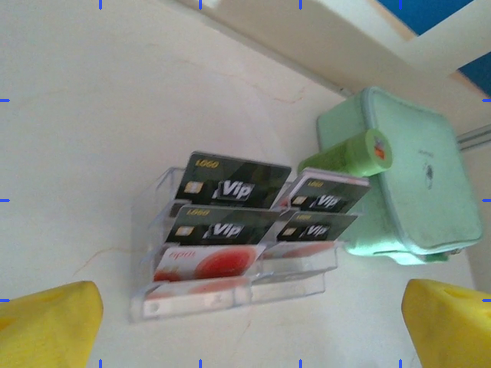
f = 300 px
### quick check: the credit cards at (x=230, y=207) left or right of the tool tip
Left

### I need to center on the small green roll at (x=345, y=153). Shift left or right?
Right

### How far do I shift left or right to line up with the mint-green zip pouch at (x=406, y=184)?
20.2 cm right

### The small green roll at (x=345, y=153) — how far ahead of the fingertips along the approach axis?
25.3 cm

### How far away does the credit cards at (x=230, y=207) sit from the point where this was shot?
21.6 cm

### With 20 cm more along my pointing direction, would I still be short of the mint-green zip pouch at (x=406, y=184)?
Yes

